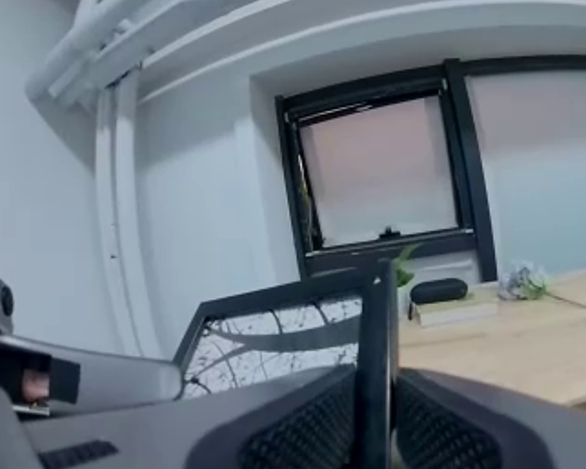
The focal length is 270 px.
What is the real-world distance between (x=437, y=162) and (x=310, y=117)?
0.70 metres

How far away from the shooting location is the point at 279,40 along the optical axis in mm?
1128

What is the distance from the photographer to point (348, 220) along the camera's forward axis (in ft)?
4.90

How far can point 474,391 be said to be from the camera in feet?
0.23

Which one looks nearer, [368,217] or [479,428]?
[479,428]

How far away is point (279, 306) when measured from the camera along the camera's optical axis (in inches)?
6.31

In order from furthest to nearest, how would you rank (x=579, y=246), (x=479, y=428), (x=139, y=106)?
(x=139, y=106) → (x=579, y=246) → (x=479, y=428)

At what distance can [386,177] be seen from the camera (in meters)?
1.37

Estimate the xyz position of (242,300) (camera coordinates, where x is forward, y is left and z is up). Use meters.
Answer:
(0.178, 0.032, -0.042)

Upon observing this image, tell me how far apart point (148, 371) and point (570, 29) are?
1.65 m

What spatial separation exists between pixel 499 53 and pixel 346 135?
0.90 meters

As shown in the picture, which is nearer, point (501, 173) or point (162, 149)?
point (501, 173)

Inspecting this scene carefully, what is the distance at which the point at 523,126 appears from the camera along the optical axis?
3.280 feet

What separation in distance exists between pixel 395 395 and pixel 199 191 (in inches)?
52.75

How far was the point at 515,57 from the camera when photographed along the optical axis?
93.2 centimetres

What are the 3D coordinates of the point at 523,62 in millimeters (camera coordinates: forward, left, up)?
(924, -1084, 906)

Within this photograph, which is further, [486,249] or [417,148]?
[417,148]

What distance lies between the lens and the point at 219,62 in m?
1.25

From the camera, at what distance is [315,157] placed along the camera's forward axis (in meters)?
1.50

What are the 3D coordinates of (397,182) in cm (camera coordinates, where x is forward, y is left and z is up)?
(135.4, -53.6, 27.9)

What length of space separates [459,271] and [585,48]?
138.2 cm

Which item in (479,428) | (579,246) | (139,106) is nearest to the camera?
(479,428)

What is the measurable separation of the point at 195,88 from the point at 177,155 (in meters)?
0.34
